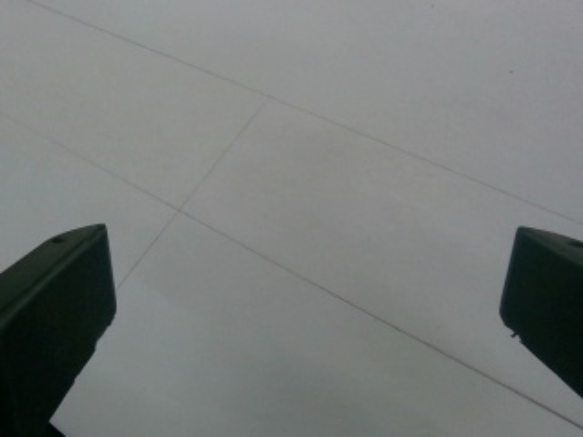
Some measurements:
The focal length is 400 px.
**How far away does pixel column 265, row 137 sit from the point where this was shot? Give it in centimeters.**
Approximately 23.1 cm.

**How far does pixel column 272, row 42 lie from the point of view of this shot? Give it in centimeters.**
It's 26.9 cm away.

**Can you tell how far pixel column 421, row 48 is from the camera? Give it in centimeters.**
It's about 26.5 cm away.

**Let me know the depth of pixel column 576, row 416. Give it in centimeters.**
Roughly 16.4 cm.

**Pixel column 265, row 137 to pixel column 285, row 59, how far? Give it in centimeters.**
~6.6 cm

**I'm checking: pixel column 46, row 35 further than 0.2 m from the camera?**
yes

